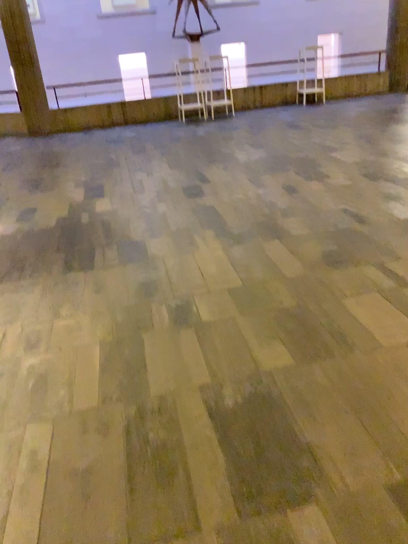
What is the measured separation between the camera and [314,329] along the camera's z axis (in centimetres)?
211

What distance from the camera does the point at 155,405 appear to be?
175 centimetres

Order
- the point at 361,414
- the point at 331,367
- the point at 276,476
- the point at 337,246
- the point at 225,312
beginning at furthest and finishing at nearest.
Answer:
1. the point at 337,246
2. the point at 225,312
3. the point at 331,367
4. the point at 361,414
5. the point at 276,476

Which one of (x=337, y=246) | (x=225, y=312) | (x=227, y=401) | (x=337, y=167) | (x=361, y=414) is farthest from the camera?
(x=337, y=167)

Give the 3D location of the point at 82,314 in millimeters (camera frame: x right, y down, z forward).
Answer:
(-644, 260, 2418)

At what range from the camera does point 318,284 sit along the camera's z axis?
2.51 m

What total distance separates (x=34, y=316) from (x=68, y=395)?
0.74 metres

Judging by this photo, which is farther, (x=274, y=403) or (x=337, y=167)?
(x=337, y=167)

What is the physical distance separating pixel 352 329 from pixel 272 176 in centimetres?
277

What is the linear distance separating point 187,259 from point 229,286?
511 millimetres

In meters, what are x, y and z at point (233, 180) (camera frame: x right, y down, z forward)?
(0.31, -0.87, 4.61)

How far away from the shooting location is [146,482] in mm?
1415

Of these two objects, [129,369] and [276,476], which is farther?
[129,369]

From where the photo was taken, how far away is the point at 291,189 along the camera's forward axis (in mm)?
4180

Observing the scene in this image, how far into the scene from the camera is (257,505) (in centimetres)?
132

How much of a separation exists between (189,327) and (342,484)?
107 cm

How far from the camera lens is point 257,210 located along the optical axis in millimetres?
3773

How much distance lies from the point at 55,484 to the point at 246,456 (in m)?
0.62

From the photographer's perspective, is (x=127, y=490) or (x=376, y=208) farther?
(x=376, y=208)

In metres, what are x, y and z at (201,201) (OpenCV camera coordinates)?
(-0.01, -0.58, 4.11)

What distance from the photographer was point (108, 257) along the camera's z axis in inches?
122

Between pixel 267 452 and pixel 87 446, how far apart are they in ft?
2.05

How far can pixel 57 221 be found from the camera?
3.86m
